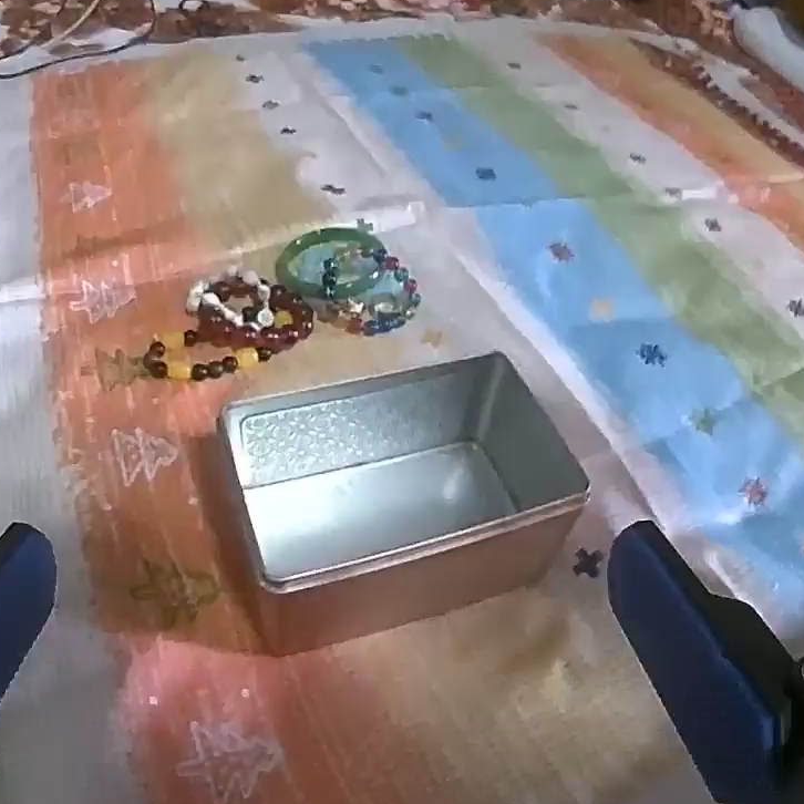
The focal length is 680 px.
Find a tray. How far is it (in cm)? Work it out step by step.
Location: (397, 498)
Edge pixels: (244, 531), (572, 455)
Size in pixels = √((572 − 244)² + (531 − 455)²) = 337 px
True size ≈ 15.4 cm
Distance from the camera = focal length × true size / size in pixels = 680 × 15.4 / 337 = 31.1 cm
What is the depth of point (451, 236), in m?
0.490
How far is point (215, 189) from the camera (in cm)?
52.1
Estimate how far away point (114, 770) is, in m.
0.214
